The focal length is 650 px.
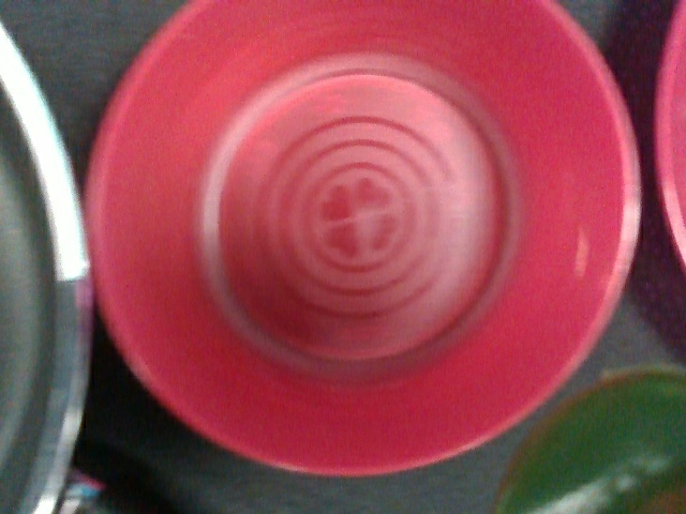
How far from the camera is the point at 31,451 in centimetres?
16.5

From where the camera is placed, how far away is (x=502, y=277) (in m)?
0.184

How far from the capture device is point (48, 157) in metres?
0.155

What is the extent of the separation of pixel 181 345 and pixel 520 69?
108 mm

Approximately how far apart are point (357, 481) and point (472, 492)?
3.3cm

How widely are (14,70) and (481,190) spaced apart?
0.405 ft

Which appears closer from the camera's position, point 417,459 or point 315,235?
point 417,459

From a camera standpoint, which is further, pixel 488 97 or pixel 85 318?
pixel 488 97

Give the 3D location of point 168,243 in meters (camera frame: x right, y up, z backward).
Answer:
(-0.047, 0.004, -0.174)

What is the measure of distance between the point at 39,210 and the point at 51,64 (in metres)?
0.046

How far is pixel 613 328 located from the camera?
0.189 meters

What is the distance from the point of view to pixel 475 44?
16.8 cm

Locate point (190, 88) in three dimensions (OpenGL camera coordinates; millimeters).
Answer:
(-38, 42, -164)

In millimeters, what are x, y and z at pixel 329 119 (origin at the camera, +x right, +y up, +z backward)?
(-4, 40, -188)

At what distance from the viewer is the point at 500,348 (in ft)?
0.562

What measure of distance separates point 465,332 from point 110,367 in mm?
103

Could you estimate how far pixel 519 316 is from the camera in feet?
0.566

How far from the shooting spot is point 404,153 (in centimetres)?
18.8

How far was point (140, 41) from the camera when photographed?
0.624 feet

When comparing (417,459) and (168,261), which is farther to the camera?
(168,261)
